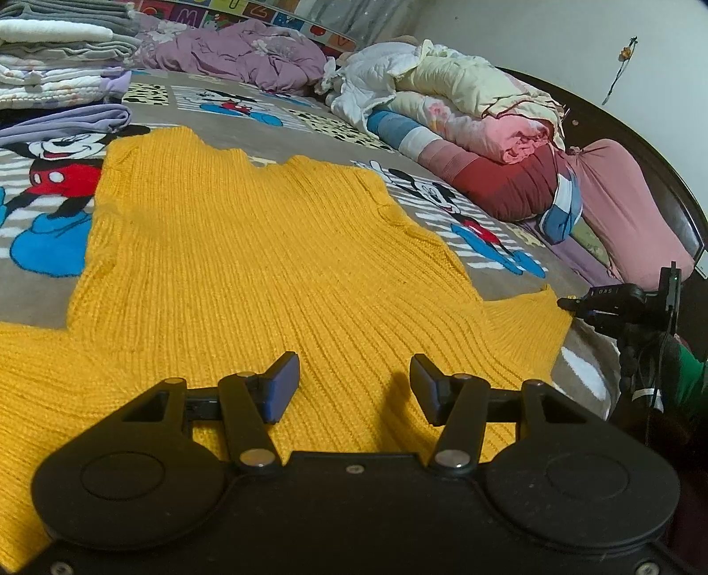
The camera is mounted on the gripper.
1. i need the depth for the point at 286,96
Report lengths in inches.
Depth: 44.3 inches.
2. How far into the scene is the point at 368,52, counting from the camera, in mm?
The point at 368,52 sits about 1134 millimeters away.
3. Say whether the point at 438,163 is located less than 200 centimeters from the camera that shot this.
Yes.
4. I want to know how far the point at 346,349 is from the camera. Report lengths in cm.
I'd say 17.4 centimeters.
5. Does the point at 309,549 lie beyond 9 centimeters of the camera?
No.
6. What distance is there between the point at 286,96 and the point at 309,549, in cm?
Looks like 136.5 centimeters.
